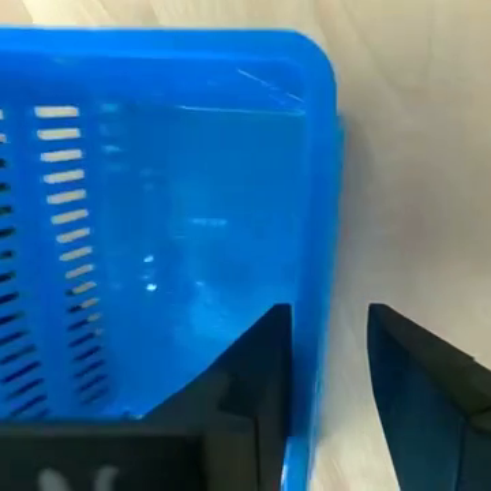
the blue basket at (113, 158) offset from gripper (L/R)	left by 0.072 meters
the blue basket distance along gripper axis	0.056 meters
hand-cam up/down offset from the tool axis to the blue basket	up by 0.030 meters
